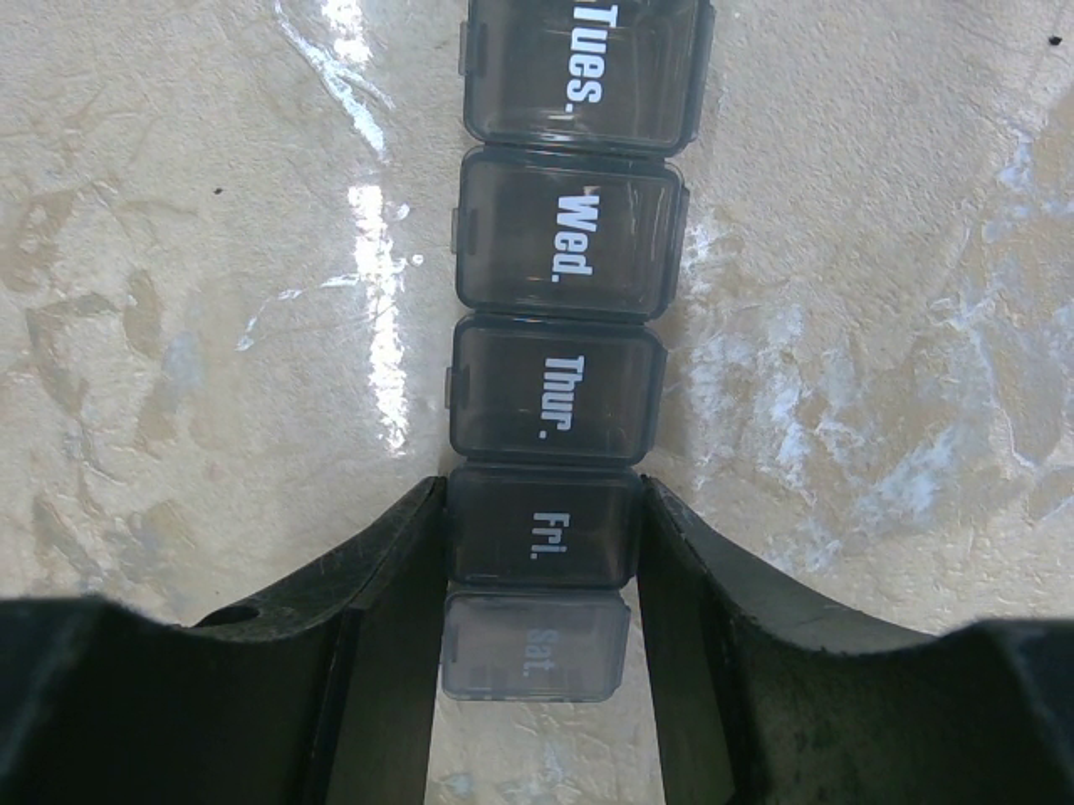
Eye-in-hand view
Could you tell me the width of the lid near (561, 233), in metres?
0.027 metres
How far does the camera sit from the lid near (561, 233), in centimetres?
11.4 centimetres
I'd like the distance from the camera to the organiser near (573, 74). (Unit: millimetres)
106 millimetres
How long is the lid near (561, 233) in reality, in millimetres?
39 millimetres
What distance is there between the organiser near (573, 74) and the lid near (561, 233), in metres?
0.025 metres
